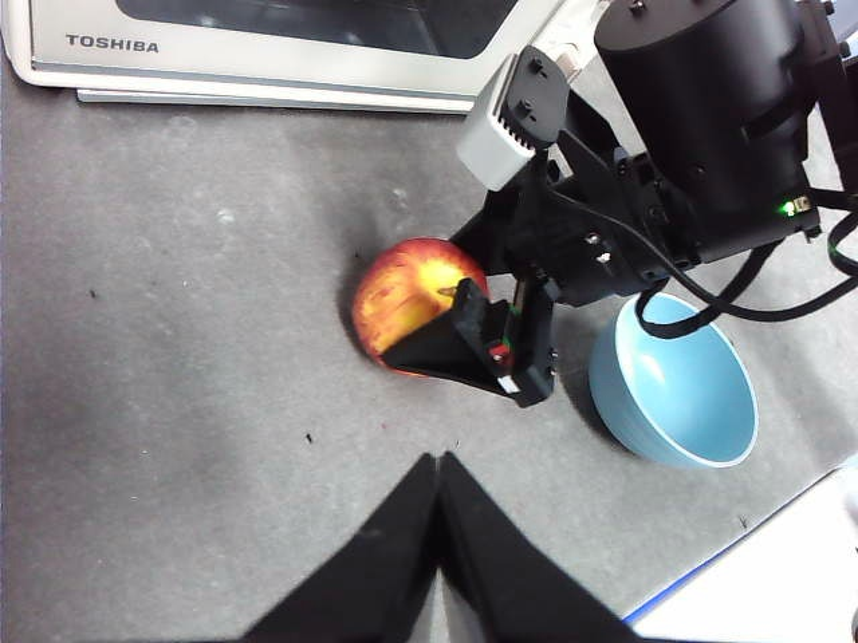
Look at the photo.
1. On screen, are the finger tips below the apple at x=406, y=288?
yes
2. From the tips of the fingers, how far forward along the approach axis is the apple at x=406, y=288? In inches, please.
7.4 inches
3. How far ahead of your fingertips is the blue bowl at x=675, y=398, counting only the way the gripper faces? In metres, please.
0.294 metres
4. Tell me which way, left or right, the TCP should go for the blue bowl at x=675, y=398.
right
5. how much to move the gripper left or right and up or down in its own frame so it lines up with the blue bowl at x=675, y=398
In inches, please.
6.8 inches right; 5.4 inches down
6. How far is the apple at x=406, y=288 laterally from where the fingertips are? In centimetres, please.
1.7 centimetres left
